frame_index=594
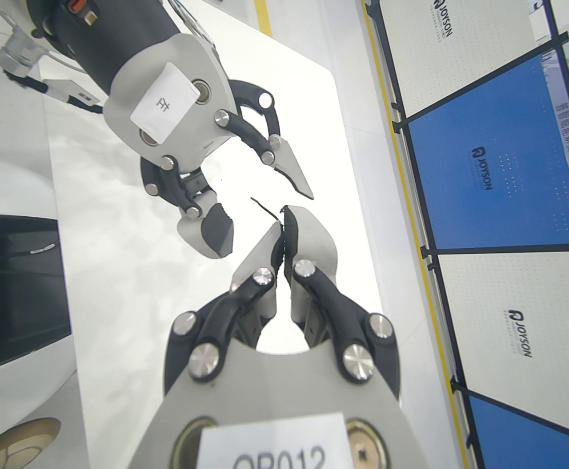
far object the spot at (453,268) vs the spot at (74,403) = spot at (453,268)
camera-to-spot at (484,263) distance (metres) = 1.69
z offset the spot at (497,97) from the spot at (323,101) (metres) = 1.02
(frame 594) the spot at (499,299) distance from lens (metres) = 1.64
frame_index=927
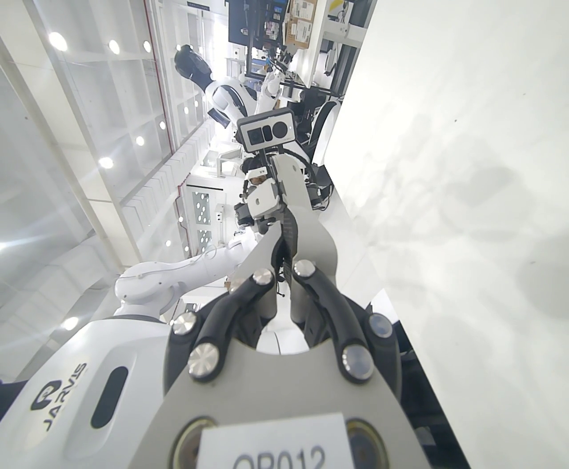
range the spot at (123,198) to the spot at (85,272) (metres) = 1.75
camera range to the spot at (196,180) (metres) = 5.73
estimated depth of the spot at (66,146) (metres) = 3.43
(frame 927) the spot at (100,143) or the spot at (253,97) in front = spot at (253,97)
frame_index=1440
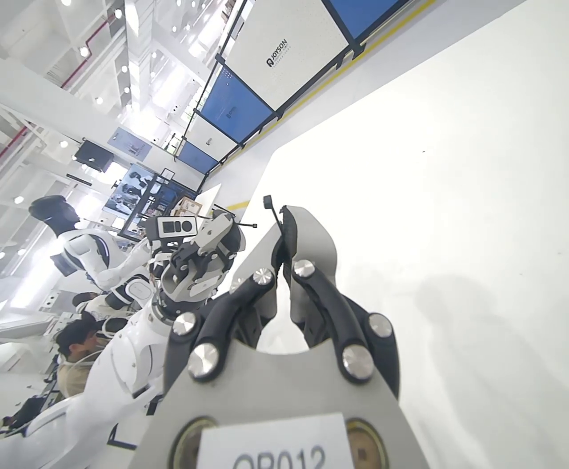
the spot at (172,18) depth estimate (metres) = 4.64
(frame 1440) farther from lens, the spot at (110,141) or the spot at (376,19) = spot at (110,141)
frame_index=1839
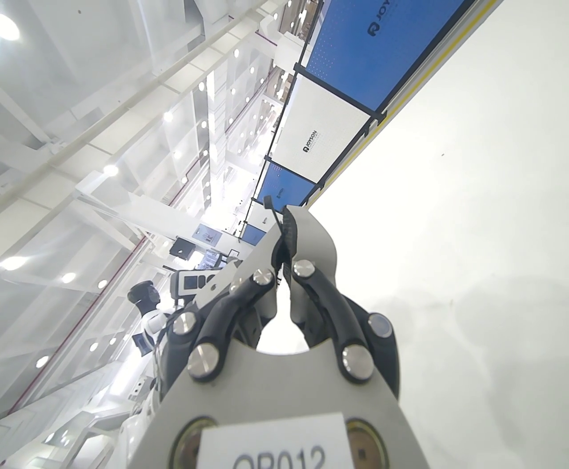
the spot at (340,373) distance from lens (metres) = 0.06
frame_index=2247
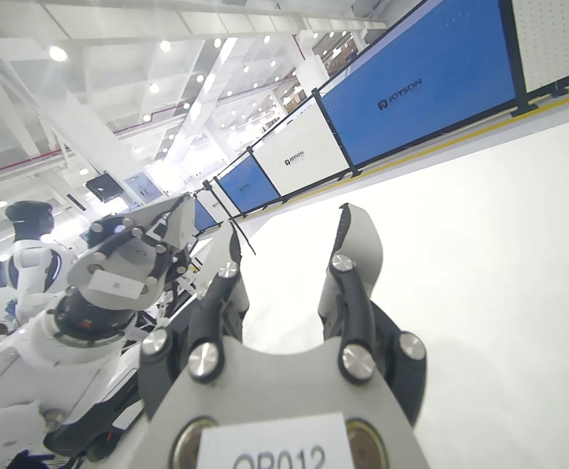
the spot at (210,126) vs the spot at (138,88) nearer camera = spot at (138,88)
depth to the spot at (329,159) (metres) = 2.52
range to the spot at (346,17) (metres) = 6.92
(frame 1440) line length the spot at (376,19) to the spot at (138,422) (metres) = 4.68
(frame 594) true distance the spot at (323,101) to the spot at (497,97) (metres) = 1.95
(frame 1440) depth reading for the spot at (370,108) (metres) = 0.43
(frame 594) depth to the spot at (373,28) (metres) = 2.15
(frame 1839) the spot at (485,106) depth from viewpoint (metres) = 0.21
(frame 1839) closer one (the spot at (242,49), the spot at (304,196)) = spot at (304,196)
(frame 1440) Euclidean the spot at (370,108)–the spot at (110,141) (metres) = 5.64
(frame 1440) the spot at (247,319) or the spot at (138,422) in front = spot at (247,319)
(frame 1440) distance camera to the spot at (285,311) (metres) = 0.35
